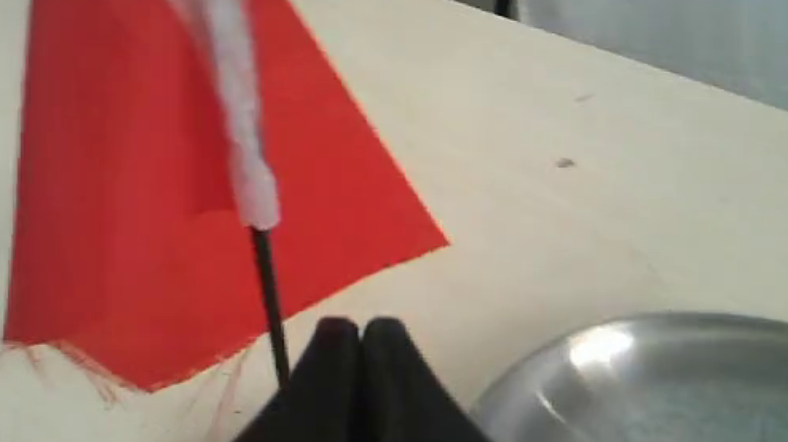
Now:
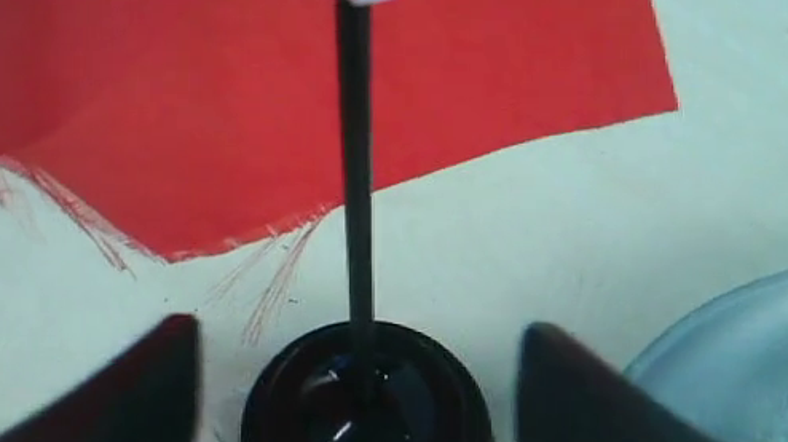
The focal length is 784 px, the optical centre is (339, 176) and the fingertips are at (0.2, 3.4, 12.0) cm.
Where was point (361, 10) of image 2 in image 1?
[261, 232]
